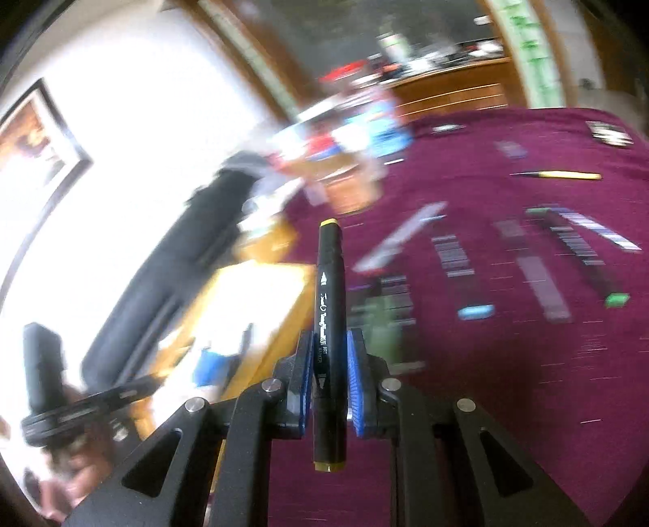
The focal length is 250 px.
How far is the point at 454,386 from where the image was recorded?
6.49 inches

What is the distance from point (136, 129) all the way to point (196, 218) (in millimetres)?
778

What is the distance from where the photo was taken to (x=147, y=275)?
1.04 metres

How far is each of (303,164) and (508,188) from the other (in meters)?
0.36

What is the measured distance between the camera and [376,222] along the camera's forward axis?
1.198 ft

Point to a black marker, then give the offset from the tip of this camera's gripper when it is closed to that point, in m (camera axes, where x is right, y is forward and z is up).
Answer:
(331, 324), offset (0.001, -0.006, 0.011)

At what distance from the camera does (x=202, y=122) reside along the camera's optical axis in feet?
4.29

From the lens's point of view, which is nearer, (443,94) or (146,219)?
(443,94)

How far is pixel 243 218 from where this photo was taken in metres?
1.32

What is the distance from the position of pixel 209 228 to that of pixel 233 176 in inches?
13.88

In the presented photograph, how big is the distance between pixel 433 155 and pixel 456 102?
75.0 centimetres

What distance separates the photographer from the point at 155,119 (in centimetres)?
108.4

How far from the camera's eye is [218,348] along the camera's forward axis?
13.61 inches

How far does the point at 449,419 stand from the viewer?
0.211ft

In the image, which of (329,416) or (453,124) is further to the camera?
(453,124)

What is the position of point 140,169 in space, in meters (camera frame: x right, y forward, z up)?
(-1.121, 1.094, 0.628)

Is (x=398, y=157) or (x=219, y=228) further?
(x=219, y=228)

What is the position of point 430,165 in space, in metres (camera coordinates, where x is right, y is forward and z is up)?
(0.190, 0.393, 0.197)
